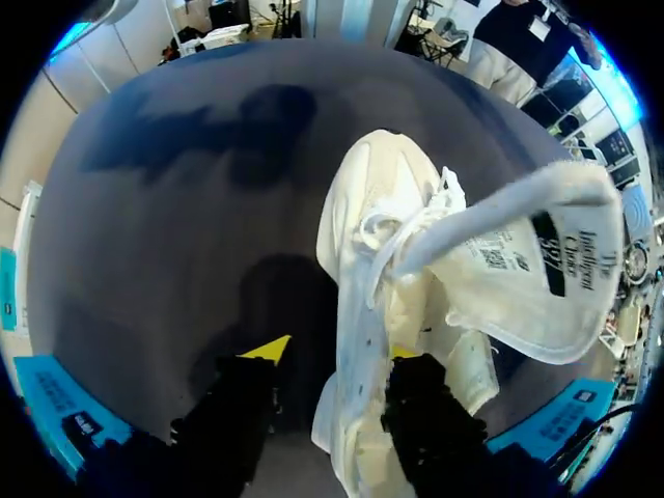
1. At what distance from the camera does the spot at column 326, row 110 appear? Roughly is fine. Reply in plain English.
The estimated depth of the spot at column 326, row 110 from the camera is 0.21 meters.
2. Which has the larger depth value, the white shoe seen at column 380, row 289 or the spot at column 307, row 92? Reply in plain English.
Checking the white shoe seen at column 380, row 289 against the spot at column 307, row 92, the farther from the camera turns out to be the spot at column 307, row 92.
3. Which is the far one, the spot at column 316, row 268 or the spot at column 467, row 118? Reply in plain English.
Between the spot at column 316, row 268 and the spot at column 467, row 118, the object deeper in the scene is the spot at column 467, row 118.
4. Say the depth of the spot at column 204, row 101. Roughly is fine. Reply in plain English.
The camera sees the spot at column 204, row 101 at a depth of 0.20 meters.
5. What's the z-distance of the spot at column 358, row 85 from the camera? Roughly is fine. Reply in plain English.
Along the camera's viewing axis, the spot at column 358, row 85 is 0.23 meters out.
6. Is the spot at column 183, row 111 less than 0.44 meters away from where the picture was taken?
yes
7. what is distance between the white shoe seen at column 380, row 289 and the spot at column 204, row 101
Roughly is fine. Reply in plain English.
The estimated distance from the spot at column 204, row 101 to the white shoe seen at column 380, row 289 is 0.31 meters.
